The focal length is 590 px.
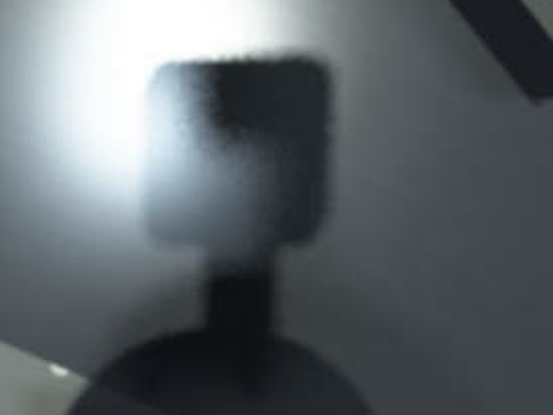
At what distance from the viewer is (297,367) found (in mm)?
124

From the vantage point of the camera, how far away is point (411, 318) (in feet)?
0.41

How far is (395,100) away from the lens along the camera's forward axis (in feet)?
0.38

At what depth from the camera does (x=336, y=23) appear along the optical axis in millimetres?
112
